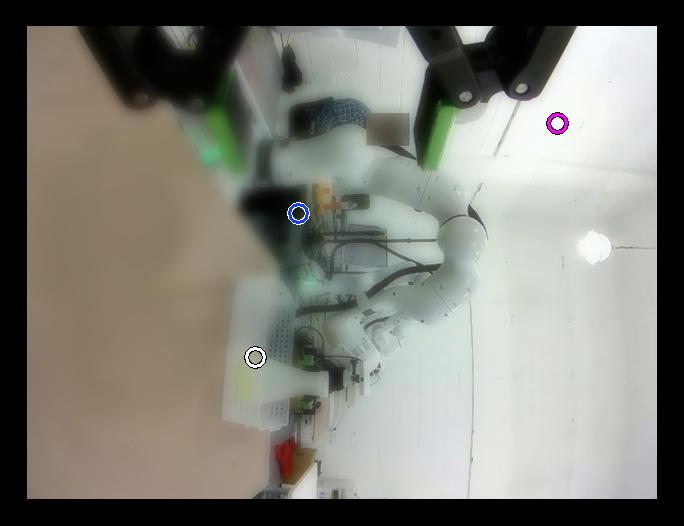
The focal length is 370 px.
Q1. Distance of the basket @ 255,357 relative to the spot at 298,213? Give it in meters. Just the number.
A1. 1.71

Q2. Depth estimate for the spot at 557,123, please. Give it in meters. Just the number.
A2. 3.06

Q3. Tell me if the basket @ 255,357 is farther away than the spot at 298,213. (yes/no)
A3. no

